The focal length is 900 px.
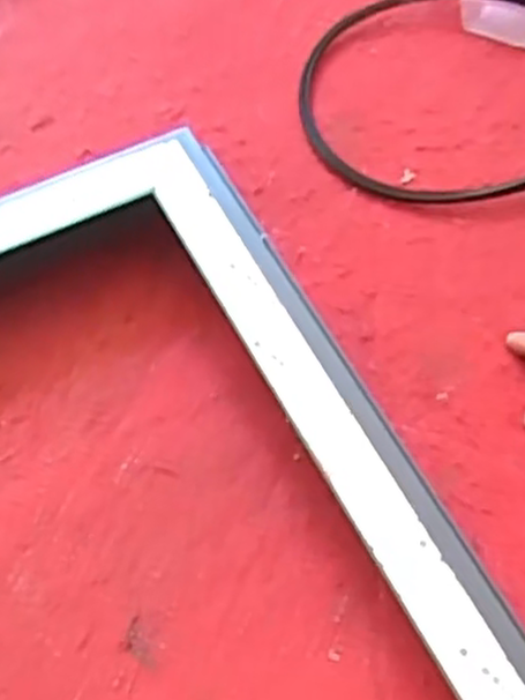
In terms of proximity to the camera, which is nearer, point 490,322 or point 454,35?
point 490,322

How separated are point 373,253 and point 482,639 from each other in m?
0.306

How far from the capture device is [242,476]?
1.877ft

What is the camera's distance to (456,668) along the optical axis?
45.6cm

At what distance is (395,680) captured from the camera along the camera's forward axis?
1.666 feet

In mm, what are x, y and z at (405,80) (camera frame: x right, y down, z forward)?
(117, -221, 761)

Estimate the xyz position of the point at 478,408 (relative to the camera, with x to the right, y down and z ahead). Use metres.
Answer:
(0.143, 0.039, 0.603)

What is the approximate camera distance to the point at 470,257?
67.3 centimetres

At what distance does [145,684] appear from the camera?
508mm

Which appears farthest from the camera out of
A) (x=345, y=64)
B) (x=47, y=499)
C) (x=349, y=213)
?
(x=345, y=64)

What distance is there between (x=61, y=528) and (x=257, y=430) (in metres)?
0.142

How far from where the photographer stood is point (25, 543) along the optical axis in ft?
1.807

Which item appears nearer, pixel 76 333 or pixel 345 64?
pixel 76 333

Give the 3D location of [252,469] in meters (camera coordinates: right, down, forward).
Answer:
(-0.007, 0.077, 0.575)

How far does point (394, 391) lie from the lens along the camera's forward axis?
0.611 m

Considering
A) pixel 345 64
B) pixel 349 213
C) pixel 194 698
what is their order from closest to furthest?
pixel 194 698, pixel 349 213, pixel 345 64

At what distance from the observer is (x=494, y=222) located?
69.1 centimetres

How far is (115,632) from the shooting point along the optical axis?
1.722 feet

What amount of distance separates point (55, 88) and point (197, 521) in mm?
405

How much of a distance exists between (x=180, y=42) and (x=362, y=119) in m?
0.174

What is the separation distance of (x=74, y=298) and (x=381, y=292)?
218 millimetres

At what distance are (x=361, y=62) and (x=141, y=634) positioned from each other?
50.0 centimetres
